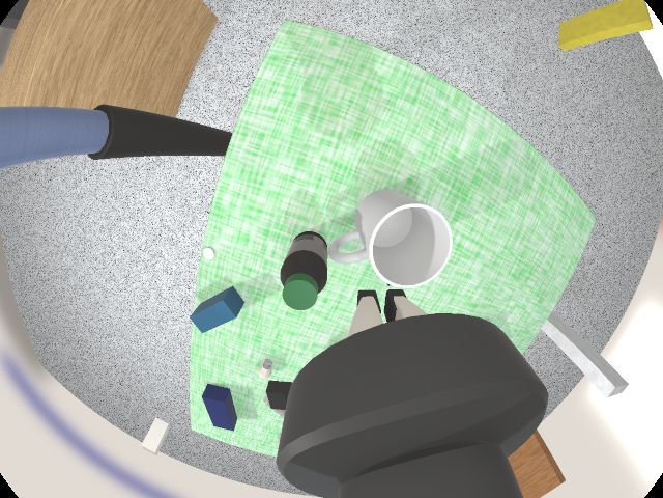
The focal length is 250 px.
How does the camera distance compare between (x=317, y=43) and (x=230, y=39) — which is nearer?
(x=317, y=43)

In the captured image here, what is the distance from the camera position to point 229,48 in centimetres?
94.1

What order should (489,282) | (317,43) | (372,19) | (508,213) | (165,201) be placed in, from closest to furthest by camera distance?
(317,43) → (508,213) → (489,282) → (372,19) → (165,201)

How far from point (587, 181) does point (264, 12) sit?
251.5cm

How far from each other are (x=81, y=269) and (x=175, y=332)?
42.99 inches

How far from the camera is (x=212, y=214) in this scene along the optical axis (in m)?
0.30

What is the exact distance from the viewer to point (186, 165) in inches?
45.27

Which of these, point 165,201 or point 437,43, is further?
point 165,201

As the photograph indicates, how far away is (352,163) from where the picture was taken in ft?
0.94

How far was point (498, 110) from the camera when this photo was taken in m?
1.05

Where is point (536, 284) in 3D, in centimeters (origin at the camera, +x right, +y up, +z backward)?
(38.1, -6.7, -35.0)

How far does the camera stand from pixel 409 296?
1.140 ft

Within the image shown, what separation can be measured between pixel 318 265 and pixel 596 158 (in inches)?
96.64

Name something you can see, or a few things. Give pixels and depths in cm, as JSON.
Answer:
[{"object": "block", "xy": [218, 310], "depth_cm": 30.5}, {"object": "coin", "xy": [208, 253], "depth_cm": 31.9}, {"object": "bulb", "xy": [265, 369], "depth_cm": 36.9}, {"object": "mug", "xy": [399, 239], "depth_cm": 31.4}, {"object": "bottle", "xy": [305, 271], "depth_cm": 21.9}]

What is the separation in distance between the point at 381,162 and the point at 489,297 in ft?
0.93

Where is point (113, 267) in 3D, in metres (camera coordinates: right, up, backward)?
(-1.618, -0.135, -1.344)

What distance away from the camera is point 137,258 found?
1.32 m

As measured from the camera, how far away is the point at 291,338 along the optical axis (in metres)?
0.37
